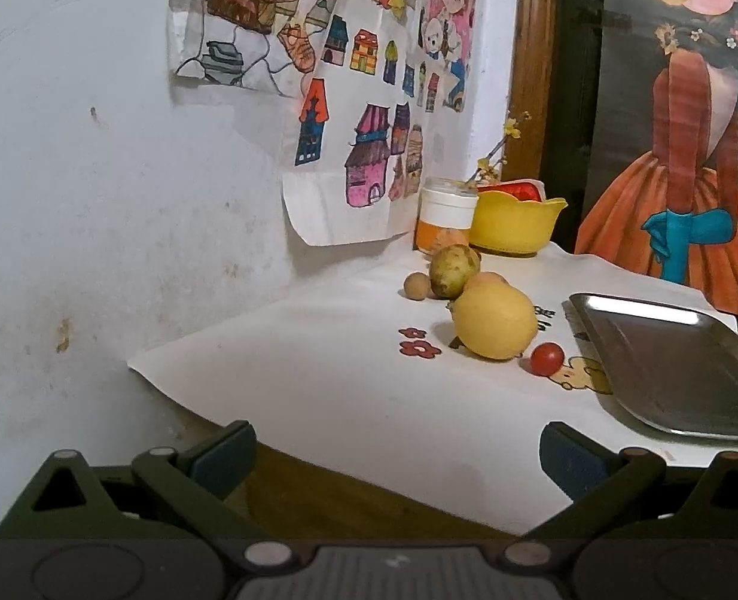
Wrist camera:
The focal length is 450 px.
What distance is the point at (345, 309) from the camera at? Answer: About 386 mm from the camera.
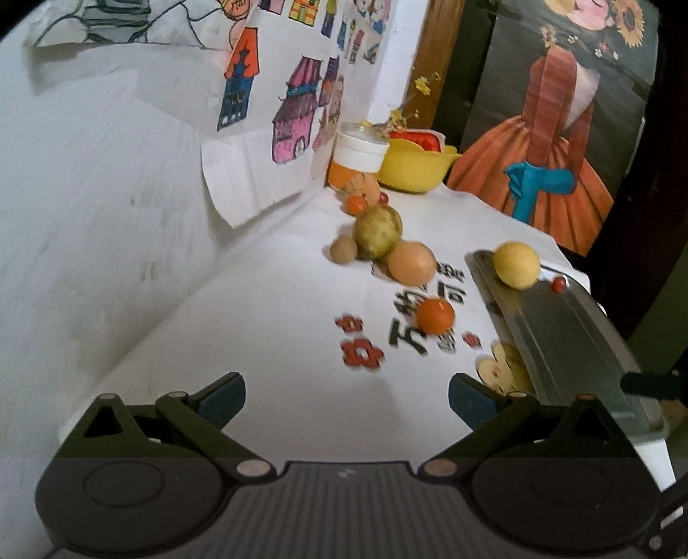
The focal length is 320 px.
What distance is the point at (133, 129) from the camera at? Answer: About 120 mm from the camera.
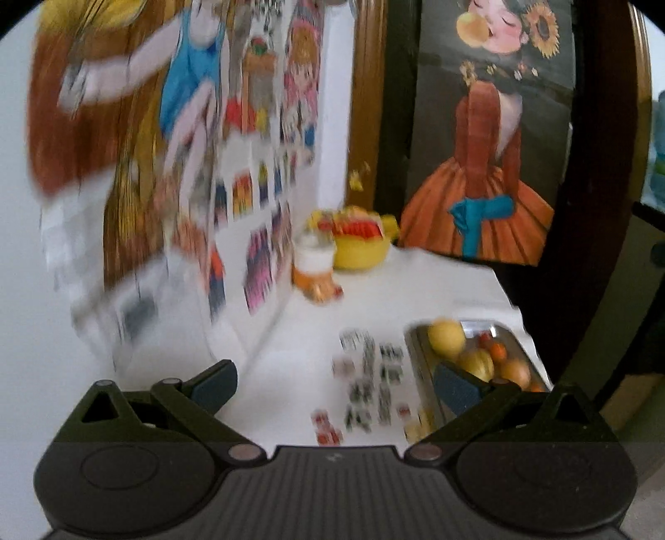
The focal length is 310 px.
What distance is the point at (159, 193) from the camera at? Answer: About 201 mm from the camera.
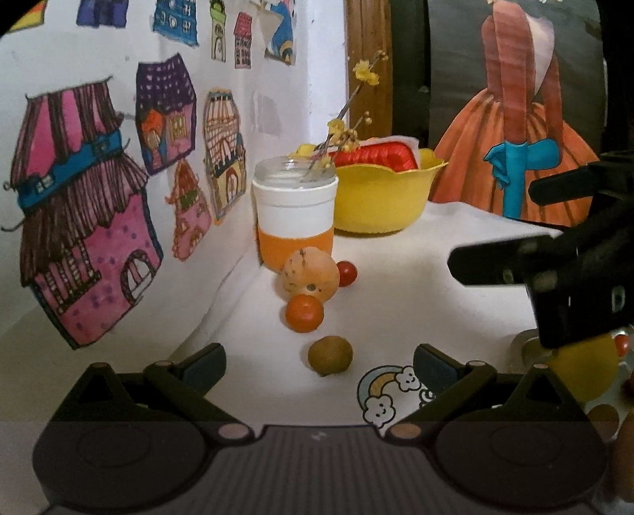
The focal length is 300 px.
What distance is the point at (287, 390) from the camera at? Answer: About 183 mm from the camera.
